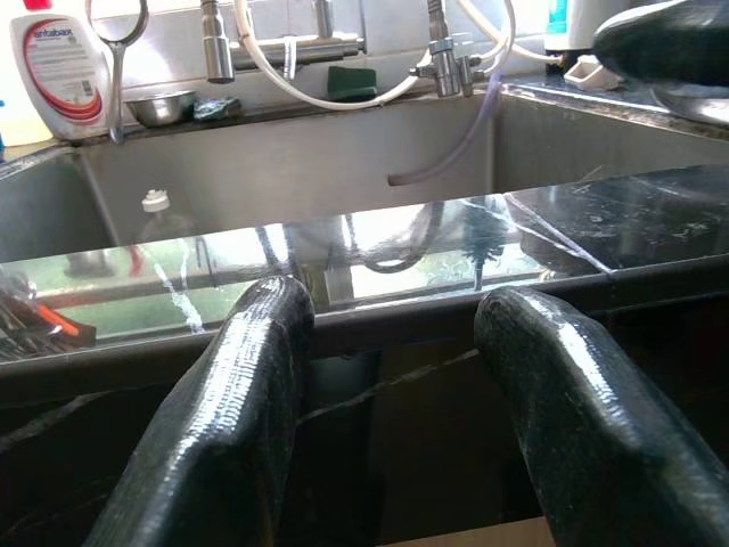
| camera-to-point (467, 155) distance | 23.8in |
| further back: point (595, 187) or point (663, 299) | point (595, 187) |
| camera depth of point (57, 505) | 5.5in |
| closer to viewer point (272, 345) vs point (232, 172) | point (272, 345) |
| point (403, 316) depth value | 4.8in |
